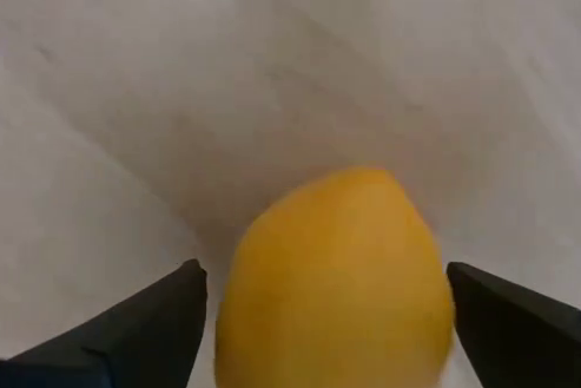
Q: Looking at this photo, what's the depth of the lemon at (x=334, y=294)?
(A) 7.4 cm
(B) 15.8 cm
(C) 10.8 cm
A: A
